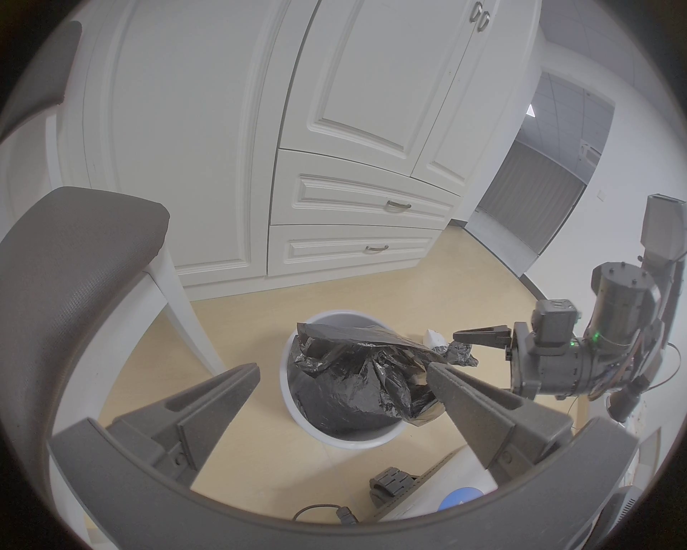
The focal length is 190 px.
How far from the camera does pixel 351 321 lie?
351mm

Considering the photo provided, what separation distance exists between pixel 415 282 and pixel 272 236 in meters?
0.72

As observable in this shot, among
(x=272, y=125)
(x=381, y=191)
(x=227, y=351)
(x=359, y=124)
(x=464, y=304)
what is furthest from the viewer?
(x=464, y=304)

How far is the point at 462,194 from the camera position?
27.94 inches

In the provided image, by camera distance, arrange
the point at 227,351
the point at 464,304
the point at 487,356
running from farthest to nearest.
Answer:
the point at 464,304 > the point at 487,356 > the point at 227,351

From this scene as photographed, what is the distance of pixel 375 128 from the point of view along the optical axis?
362mm

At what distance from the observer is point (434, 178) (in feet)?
1.85

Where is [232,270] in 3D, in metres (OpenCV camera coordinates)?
(-0.308, -0.012, 0.473)

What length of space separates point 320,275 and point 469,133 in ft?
2.47

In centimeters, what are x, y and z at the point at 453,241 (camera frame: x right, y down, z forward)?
(103.8, -32.2, 158.3)

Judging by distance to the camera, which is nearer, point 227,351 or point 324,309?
point 227,351

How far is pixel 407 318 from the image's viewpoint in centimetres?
71.0

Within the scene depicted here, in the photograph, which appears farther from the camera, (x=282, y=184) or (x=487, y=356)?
(x=487, y=356)

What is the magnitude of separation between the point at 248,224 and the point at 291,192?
12.6cm

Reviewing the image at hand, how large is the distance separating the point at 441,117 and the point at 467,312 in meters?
0.88

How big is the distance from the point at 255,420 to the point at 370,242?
2.087ft

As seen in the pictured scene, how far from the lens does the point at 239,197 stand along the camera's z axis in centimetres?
35.1

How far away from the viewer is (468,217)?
207.9cm

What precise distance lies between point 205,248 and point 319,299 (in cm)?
39.7

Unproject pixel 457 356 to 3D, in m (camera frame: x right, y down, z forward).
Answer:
(0.376, 0.266, 0.524)

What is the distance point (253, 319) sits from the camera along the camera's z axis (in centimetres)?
52.1

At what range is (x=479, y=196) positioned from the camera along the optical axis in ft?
6.02

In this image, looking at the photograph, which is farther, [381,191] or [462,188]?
[462,188]
